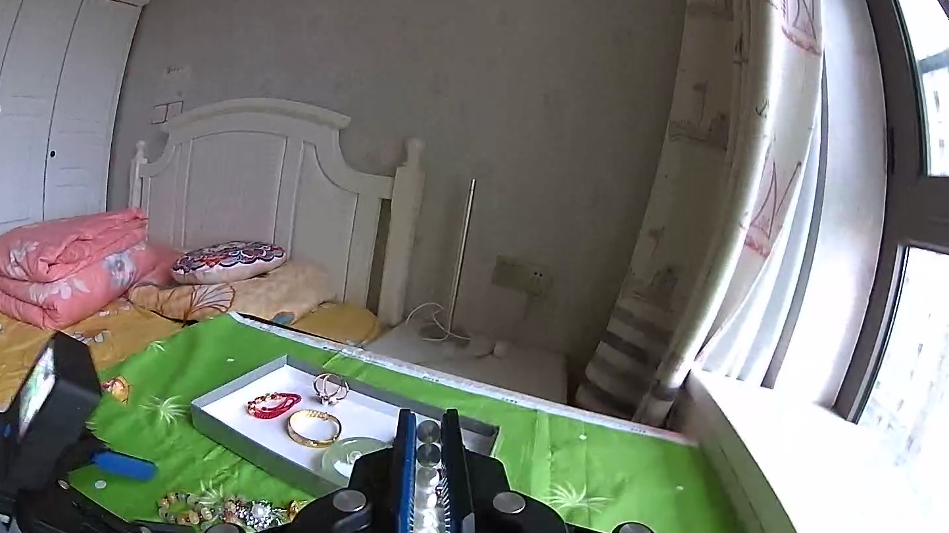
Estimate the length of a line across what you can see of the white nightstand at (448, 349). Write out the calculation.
Physical span ≈ 51.2 cm
Opposite edges: (385, 333), (566, 380)
Apparent span = sqrt((566 - 385)^2 + (380 - 333)^2) = 187 px
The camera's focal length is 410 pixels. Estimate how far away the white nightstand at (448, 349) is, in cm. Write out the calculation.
Distance from the camera = focal length * physical span / apparent span = 410 * 51.2 / 187 = 112.3 cm
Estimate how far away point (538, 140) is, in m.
1.063
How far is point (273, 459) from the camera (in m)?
0.329
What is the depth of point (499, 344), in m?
1.088
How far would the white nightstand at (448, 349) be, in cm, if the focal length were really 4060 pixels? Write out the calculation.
Distance from the camera = focal length * physical span / apparent span = 4060 * 51.2 / 187 = 1111.6 cm
